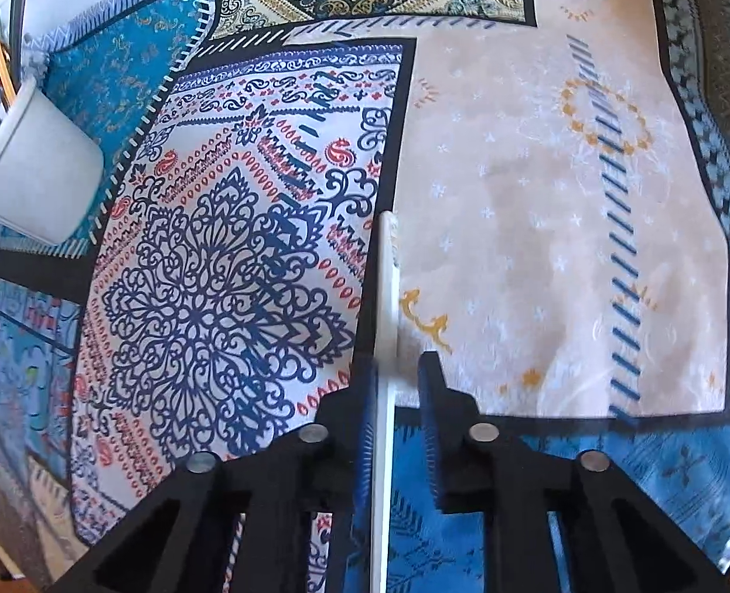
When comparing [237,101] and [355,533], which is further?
[237,101]

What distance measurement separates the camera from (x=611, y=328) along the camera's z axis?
115 millimetres

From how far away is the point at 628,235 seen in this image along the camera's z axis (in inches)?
4.79

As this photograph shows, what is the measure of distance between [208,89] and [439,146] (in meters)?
0.158

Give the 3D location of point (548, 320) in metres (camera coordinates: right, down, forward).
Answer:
(0.068, 0.010, 0.122)

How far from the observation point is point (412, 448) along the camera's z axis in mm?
121

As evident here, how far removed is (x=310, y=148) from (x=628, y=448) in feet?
0.623

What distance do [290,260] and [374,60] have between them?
12.4 centimetres

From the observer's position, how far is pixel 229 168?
0.550ft

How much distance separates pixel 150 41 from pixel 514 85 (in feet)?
1.052

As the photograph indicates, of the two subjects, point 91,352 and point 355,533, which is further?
point 91,352

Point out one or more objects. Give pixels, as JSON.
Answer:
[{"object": "thin white chopstick", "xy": [384, 357]}]

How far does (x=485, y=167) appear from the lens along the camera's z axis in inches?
5.55

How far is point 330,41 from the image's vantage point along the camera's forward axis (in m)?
0.179

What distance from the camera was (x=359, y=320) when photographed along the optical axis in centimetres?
13.6

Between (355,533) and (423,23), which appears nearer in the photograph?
(355,533)

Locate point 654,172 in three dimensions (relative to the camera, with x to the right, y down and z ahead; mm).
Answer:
(138, -58, 124)

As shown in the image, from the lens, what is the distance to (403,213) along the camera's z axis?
5.63 inches
